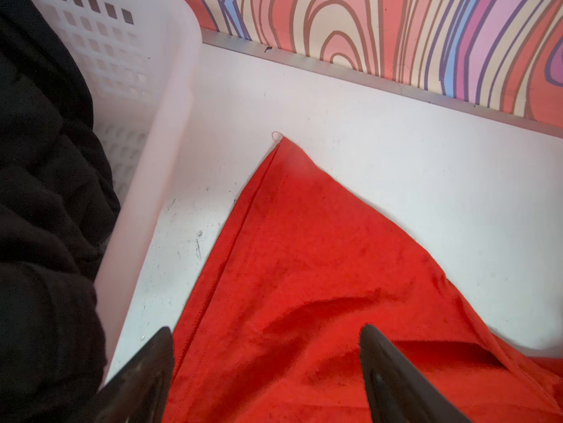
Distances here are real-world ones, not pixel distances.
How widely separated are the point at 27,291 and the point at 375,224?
257mm

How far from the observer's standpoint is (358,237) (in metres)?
0.248

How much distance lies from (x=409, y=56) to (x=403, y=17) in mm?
51

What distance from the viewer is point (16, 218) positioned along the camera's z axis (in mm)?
76

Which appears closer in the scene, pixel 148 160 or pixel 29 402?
pixel 29 402

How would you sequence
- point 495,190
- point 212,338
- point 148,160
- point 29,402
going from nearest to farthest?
point 29,402 → point 148,160 → point 212,338 → point 495,190

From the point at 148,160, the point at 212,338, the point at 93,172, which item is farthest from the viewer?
the point at 212,338

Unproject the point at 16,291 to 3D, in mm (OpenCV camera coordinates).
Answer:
(-76, 21, 62)

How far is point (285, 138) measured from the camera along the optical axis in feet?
0.838

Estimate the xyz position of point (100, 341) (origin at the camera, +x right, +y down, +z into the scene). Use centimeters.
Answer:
(-6.4, 4.3, 7.8)

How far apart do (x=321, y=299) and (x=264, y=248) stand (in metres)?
0.070

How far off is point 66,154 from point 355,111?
28.1 centimetres

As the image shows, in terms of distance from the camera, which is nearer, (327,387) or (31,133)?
(31,133)

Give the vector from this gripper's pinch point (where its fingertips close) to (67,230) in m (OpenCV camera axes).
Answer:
(-0.102, -0.041, 0.018)

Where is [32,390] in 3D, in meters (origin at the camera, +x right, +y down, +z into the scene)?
(-0.068, 0.045, 0.059)

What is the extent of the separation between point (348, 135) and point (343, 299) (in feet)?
0.549

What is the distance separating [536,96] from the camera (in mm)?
350

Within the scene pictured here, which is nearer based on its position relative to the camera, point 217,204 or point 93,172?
point 93,172

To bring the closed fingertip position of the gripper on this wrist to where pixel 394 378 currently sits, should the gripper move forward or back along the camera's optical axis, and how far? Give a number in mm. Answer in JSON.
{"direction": "back", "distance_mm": 20}

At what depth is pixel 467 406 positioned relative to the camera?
0.779 ft

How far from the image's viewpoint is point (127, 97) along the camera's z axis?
0.189 meters

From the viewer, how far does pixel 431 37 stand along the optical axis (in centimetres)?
28.3

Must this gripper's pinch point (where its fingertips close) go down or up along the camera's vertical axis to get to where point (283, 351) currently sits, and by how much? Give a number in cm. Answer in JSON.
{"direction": "down", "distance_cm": 6.4}

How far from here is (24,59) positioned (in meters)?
0.146

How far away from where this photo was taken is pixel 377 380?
0.085 metres

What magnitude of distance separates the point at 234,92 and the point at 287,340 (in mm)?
238

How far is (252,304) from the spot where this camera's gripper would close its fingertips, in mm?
120
